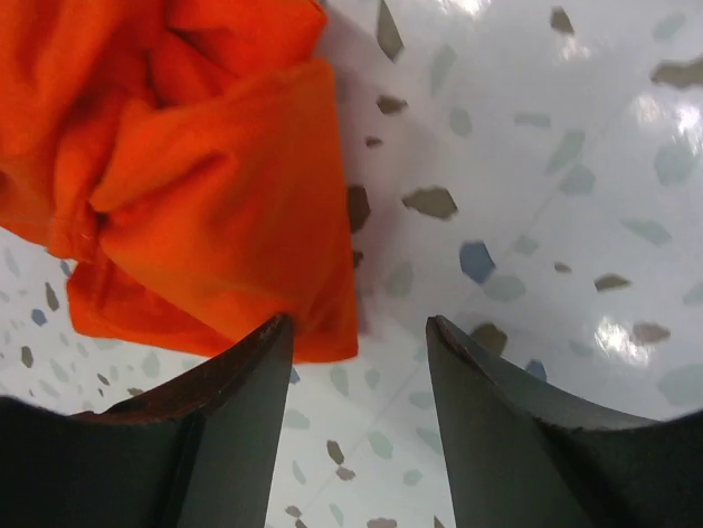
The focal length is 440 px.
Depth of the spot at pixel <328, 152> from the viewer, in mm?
Roughly 133 millimeters
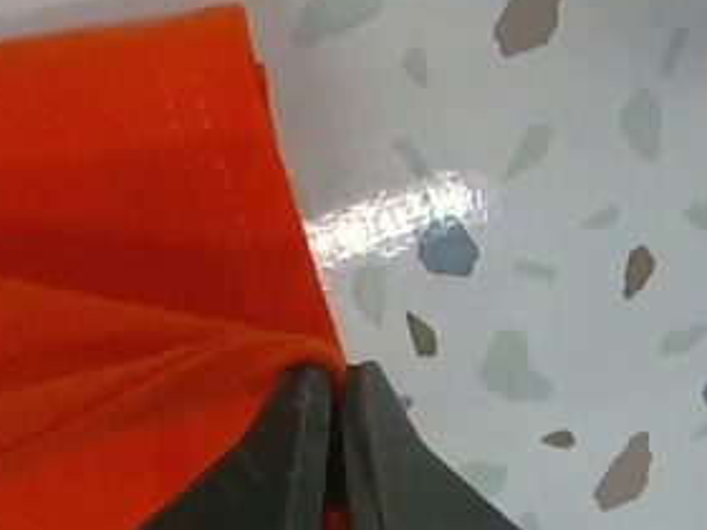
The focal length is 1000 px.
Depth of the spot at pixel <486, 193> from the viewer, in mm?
Roughly 222 millimeters
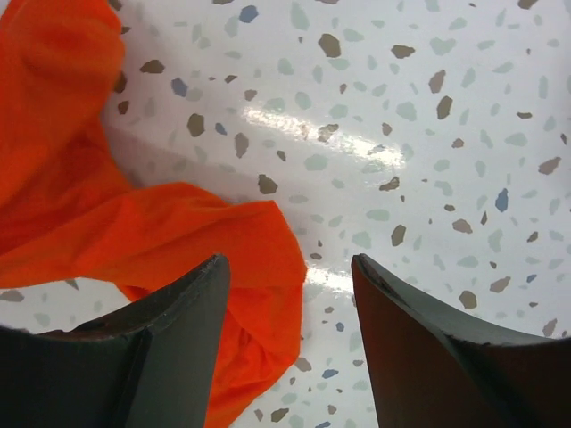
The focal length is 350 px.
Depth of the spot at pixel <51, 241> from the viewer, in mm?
Roughly 220 millimeters
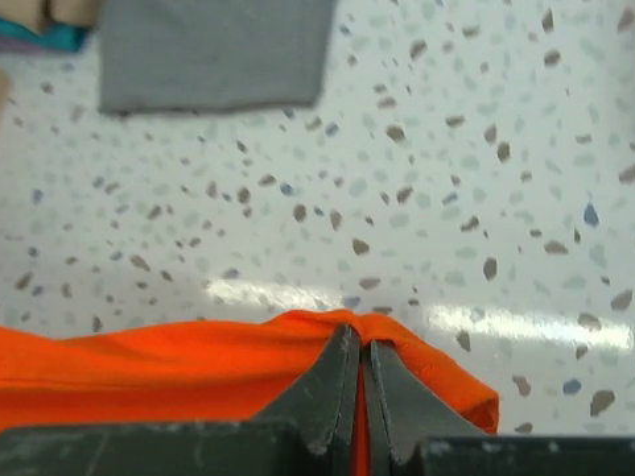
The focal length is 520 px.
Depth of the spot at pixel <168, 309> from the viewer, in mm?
Roughly 566 millimeters
